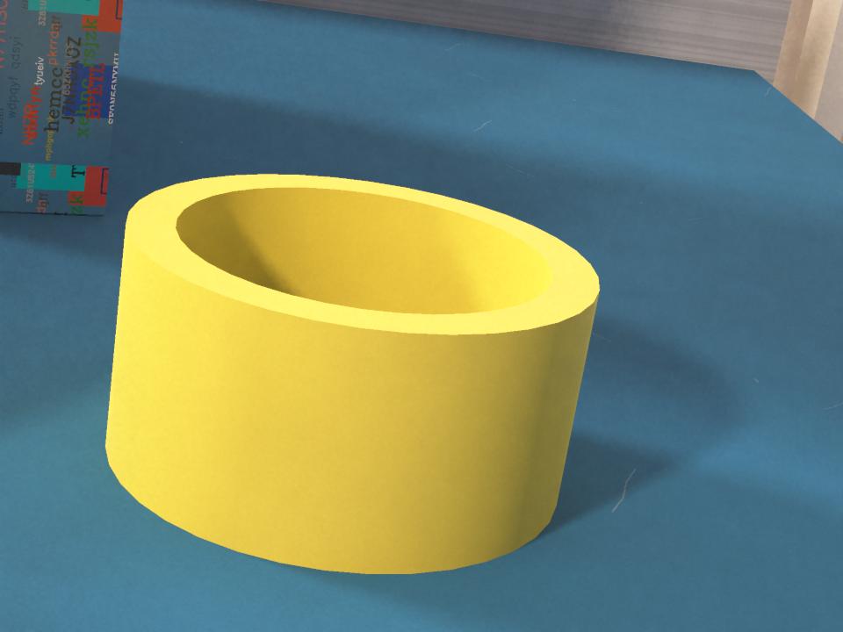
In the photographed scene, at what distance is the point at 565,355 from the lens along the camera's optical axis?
0.304 m

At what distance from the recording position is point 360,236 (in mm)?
362

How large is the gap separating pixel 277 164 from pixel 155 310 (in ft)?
0.853

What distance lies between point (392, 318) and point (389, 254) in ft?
0.259

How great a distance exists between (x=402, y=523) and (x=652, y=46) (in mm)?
619

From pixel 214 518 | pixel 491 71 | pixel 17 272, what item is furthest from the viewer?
pixel 491 71

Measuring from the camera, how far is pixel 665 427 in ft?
1.256

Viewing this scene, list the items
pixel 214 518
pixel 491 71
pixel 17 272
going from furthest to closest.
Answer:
1. pixel 491 71
2. pixel 17 272
3. pixel 214 518

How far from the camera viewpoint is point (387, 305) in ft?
1.203

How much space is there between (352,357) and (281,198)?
8.3 centimetres

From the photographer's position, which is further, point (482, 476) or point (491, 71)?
point (491, 71)

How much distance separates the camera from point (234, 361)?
0.937 feet

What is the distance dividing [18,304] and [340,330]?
0.144 m

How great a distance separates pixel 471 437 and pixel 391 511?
0.020 meters

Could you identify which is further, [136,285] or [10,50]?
[10,50]

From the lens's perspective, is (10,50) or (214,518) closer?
(214,518)

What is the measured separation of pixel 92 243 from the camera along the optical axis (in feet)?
1.460

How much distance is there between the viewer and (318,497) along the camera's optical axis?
0.290 m

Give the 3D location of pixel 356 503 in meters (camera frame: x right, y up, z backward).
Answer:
(-0.012, -0.034, -0.290)

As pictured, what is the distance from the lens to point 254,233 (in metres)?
0.353

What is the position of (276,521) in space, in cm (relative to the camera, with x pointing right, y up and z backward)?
(-2.6, -3.7, -29.2)

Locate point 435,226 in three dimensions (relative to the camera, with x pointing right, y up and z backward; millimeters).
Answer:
(3, 20, -358)

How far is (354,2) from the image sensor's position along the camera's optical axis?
853 millimetres
